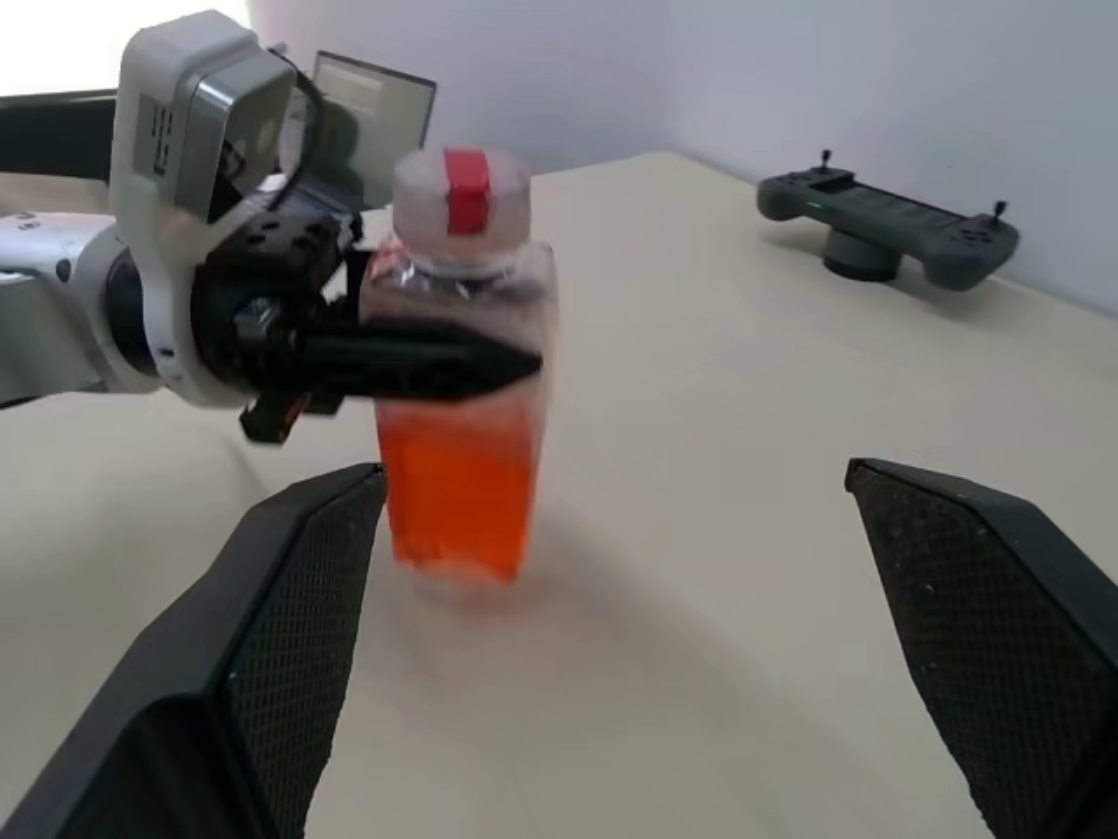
the cap - width: 3.8 cm
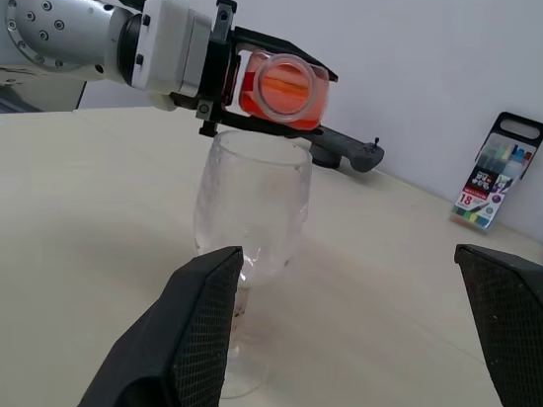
the bottle at <283, 89> - width: 5.5 cm
